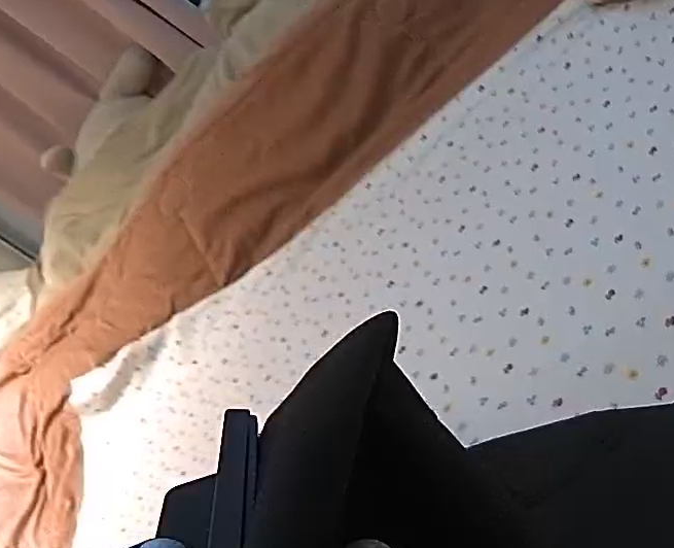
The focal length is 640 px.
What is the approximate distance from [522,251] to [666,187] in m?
0.121

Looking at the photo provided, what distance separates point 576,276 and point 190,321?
0.580m

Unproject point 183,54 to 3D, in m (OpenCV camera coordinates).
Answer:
(-0.373, -0.548, 1.535)

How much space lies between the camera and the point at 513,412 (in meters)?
0.382

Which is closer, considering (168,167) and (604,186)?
(604,186)

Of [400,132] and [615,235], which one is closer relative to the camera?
[615,235]

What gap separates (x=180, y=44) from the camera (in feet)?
4.952

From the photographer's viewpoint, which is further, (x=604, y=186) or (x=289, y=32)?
(x=289, y=32)

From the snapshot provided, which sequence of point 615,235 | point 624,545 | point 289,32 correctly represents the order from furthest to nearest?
point 289,32 > point 615,235 > point 624,545

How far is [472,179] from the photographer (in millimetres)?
584

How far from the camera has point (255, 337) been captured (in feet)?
2.353

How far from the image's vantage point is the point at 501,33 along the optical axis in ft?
2.320

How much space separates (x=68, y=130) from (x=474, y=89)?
1.331 metres

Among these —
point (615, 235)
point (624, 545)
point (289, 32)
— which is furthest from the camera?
point (289, 32)

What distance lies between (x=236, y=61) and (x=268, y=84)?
9.3 cm

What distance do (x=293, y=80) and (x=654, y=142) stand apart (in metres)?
0.514

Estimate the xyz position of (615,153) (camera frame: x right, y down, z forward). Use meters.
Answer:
(0.210, -0.087, 0.453)

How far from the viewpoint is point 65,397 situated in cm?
93.6

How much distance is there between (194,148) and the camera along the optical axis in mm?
883

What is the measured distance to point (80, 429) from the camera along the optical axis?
36.22 inches

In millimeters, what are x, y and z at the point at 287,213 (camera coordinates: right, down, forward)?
(-63, -78, 845)

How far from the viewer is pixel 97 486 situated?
0.780 metres

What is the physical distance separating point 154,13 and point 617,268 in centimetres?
138.9
